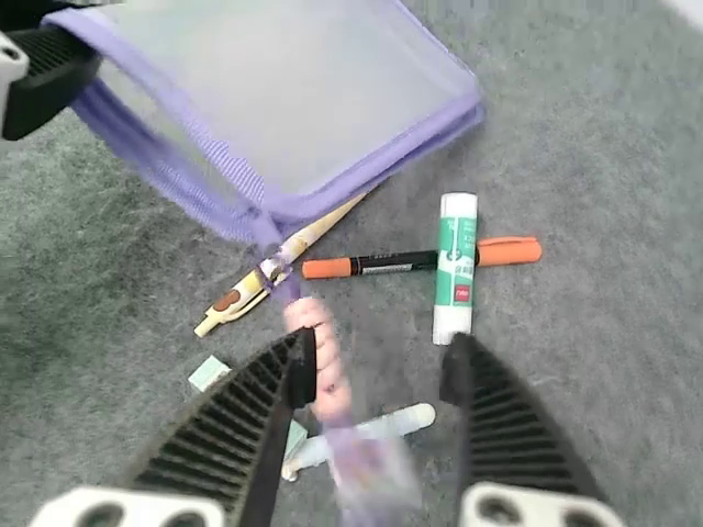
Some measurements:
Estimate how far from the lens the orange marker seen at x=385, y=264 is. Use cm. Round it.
Around 28 centimetres.
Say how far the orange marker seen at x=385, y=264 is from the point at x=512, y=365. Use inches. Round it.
About 4 inches, straight-line.
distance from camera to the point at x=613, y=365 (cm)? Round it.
29 centimetres, roughly.
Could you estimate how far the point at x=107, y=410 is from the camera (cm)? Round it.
The depth is 24 centimetres.
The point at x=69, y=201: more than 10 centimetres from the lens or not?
Yes.
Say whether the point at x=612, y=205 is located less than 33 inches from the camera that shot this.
Yes.
